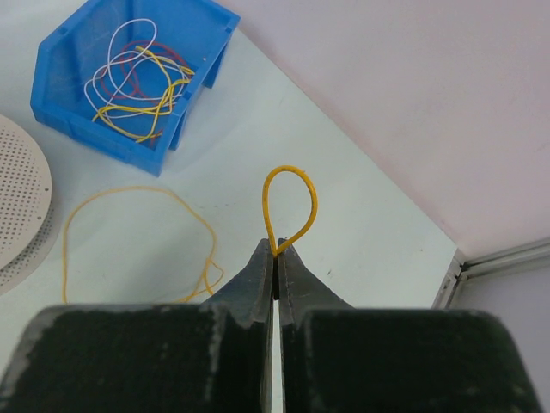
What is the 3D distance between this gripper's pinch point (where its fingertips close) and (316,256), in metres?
0.36

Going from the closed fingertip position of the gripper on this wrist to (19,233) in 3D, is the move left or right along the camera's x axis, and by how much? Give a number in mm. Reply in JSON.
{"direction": "left", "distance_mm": 237}

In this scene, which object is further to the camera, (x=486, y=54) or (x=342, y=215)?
(x=342, y=215)

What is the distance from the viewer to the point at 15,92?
41.5cm

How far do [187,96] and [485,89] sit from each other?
1.297 ft

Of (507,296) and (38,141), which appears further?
(507,296)

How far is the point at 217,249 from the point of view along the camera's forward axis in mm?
443

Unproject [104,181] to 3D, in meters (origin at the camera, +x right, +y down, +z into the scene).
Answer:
(-0.218, -0.033, 0.417)

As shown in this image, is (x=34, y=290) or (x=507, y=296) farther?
(x=507, y=296)

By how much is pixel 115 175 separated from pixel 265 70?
329 mm

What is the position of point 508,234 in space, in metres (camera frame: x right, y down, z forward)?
(0.392, 0.044, 0.569)

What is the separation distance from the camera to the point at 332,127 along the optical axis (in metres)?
0.62

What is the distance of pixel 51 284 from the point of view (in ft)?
1.17

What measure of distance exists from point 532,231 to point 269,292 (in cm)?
61.2

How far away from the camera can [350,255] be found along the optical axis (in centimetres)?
52.4

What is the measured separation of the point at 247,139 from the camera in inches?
20.85

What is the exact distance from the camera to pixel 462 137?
513 mm

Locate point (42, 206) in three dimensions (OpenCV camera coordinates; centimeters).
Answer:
(-22.7, -0.2, 32.0)

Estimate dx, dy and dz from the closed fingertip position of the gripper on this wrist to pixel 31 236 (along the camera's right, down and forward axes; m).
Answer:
(-0.227, 0.009, 0.158)

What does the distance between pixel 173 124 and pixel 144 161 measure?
0.201 ft

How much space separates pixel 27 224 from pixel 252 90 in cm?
39.0

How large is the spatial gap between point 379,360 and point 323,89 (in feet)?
2.04

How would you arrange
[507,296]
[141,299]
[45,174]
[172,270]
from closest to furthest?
1. [45,174]
2. [141,299]
3. [172,270]
4. [507,296]

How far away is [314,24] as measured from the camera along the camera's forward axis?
539 mm

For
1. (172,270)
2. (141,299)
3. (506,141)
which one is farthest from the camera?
(506,141)

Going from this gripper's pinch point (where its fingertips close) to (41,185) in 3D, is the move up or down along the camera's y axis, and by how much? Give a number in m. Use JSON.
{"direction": "up", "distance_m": 0.040}

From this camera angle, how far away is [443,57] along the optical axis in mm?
461
